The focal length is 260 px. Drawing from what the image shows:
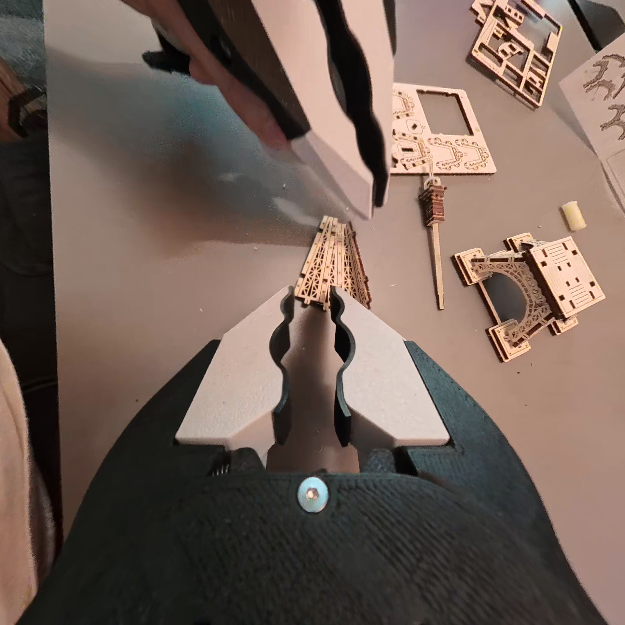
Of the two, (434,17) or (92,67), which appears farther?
(434,17)

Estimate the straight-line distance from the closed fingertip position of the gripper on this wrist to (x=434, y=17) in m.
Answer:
0.334

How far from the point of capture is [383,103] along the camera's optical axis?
12.5cm

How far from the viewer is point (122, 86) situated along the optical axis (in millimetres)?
165

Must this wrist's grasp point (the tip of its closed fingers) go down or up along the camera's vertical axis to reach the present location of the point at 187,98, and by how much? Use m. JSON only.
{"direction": "up", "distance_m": 0.128}

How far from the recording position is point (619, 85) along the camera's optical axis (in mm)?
248

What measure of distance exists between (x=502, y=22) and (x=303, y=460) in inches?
19.38

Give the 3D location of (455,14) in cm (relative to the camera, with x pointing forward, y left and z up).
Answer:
(28.0, -15.2, 31.8)

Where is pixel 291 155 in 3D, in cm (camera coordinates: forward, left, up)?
(18.1, 1.5, 10.8)

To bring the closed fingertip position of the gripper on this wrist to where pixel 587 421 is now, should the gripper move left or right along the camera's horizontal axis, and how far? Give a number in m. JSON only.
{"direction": "right", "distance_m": 0.200}

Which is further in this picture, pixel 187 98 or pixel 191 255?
pixel 187 98

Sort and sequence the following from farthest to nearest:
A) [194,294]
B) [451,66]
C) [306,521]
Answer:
[451,66] > [194,294] > [306,521]

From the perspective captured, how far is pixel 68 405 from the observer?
12.0cm

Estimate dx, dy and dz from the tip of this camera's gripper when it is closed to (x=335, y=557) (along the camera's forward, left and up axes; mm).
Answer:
(-110, -4, -54)

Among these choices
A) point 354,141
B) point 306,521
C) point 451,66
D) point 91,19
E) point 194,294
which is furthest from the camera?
point 451,66

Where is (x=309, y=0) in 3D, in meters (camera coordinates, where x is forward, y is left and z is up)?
(0.091, 0.001, 0.108)

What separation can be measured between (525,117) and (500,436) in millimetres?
348

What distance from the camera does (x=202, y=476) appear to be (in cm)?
5.6

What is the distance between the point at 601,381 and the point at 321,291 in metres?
0.233

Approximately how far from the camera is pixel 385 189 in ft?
0.485

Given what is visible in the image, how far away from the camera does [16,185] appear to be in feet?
0.553

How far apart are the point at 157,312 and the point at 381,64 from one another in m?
0.160

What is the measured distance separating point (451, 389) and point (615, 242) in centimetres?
32.0

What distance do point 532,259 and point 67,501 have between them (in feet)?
0.899

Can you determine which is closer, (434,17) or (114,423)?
(114,423)

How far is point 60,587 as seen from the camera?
0.042 m

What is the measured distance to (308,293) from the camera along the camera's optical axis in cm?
15.9
